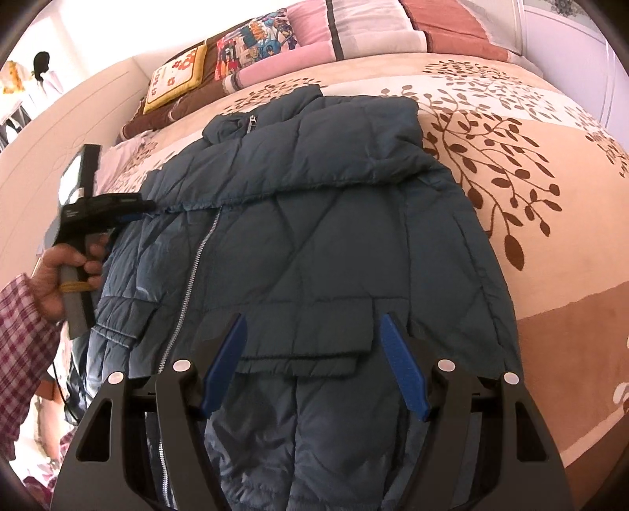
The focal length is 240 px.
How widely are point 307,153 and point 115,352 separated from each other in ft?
1.037

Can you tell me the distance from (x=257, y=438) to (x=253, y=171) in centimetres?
27.7

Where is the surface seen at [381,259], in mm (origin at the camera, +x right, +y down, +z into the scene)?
(53, 1, 181)

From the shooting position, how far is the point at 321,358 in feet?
0.468

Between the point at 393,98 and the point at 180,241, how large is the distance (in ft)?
1.152

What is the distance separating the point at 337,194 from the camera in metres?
0.233

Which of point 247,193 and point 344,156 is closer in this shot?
point 344,156

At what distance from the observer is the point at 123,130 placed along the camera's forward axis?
85.0cm

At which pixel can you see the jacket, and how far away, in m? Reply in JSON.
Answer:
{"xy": [314, 235], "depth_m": 0.215}

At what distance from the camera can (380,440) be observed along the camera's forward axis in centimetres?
11.0

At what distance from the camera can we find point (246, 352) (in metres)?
0.162

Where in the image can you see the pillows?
(251, 39)

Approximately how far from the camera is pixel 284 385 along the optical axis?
5.95 inches

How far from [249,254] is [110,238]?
327 mm

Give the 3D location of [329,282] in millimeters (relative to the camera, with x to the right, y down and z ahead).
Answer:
(13, 18, 184)

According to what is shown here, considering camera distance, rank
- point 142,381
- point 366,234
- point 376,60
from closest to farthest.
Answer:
point 142,381, point 366,234, point 376,60

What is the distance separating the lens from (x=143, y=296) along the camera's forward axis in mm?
232

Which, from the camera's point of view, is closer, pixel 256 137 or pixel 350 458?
pixel 350 458

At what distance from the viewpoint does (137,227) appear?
1.077 feet
